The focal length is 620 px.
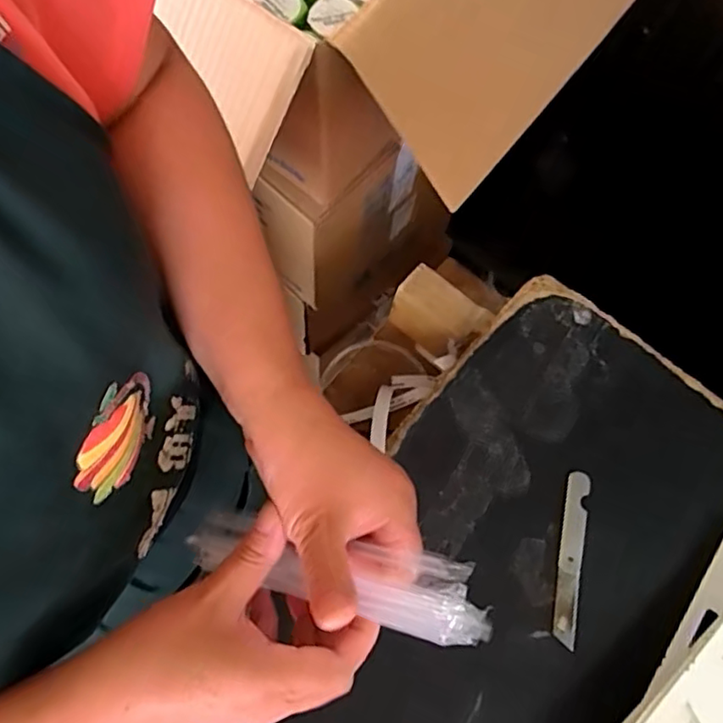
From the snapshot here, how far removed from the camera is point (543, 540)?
542 millimetres

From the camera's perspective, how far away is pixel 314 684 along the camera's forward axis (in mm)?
274

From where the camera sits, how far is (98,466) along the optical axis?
0.891 feet

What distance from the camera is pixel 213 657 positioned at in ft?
0.86

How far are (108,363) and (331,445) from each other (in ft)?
0.35

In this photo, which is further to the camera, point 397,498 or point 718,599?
point 718,599

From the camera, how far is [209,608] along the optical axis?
0.27 meters

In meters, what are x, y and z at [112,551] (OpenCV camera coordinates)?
(-0.126, 0.097, 0.303)

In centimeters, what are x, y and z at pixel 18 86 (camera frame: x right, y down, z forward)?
(-11.7, -9.3, 21.3)

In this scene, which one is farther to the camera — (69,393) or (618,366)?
(618,366)

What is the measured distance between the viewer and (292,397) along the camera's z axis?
0.959ft

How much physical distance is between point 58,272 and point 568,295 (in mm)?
517

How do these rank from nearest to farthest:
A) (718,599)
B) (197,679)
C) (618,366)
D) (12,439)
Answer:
(12,439) → (197,679) → (718,599) → (618,366)

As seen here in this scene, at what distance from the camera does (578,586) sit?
53.0cm

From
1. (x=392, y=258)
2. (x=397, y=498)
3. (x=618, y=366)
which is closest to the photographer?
(x=397, y=498)

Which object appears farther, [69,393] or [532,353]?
[532,353]

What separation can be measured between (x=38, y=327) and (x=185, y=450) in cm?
15.8

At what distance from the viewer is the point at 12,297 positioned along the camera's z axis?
0.691ft

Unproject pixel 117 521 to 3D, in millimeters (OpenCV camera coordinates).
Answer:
(-122, 81, 301)

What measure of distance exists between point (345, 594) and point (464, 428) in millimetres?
334

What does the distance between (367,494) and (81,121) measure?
0.659 ft

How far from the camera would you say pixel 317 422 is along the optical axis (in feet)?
0.96

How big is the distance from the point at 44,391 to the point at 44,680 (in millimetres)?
132
